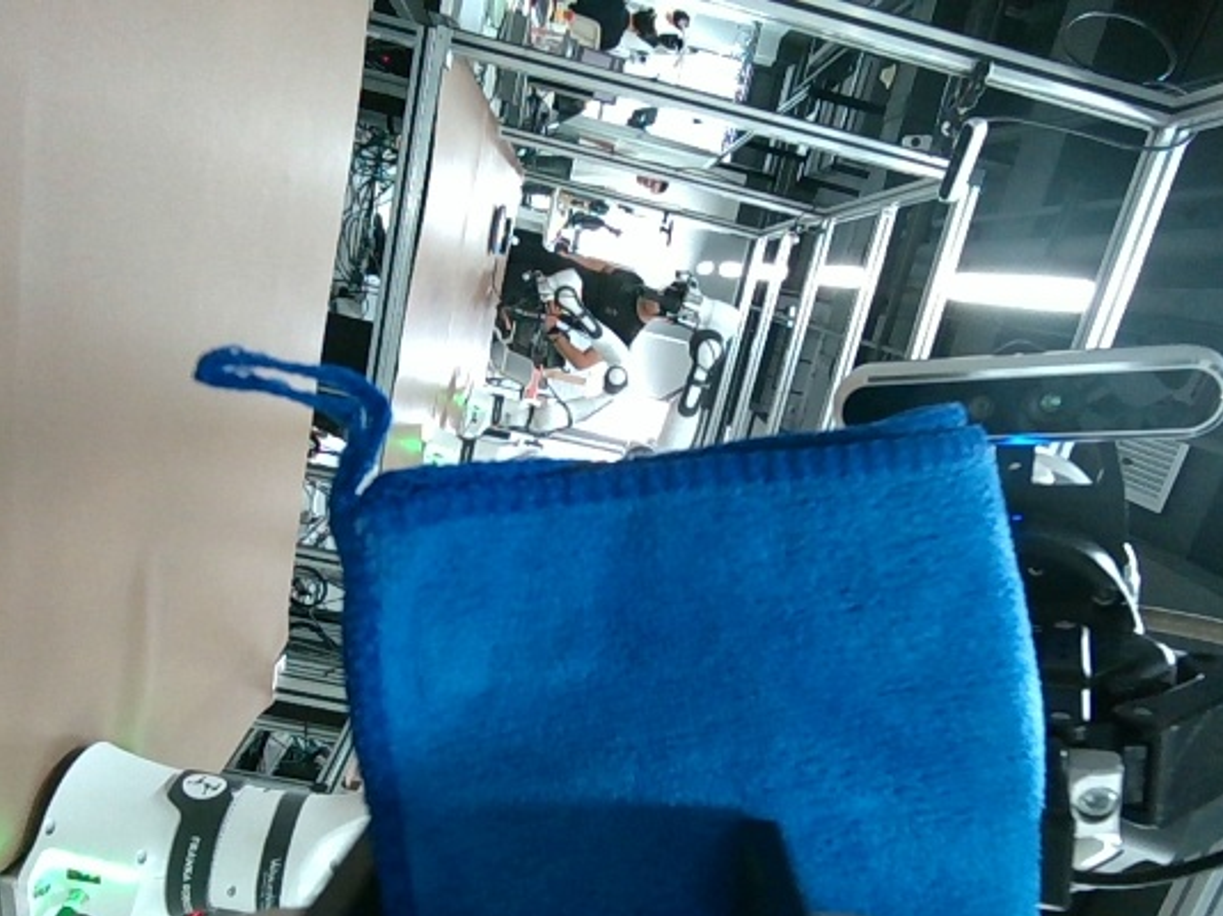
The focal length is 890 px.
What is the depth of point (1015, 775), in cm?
14.5
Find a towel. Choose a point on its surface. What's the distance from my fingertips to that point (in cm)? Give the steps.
Where the fingertips would meet: at (572, 895), depth ≈ 16.4 cm
Towel: at (608, 662), depth ≈ 13.8 cm
Forward = object depth − fingertip depth = 13.8 − 16.4 = -2.6 cm
Right of the fingertips ≈ 0.7 cm
Down from the fingertips ≈ -4.6 cm
Straight-line distance = √(forward² + right² + down²) = √((-2.6)² + 0.7² + (-4.6)²) = 5.3 cm
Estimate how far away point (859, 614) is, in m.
0.141
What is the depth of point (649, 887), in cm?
13.6
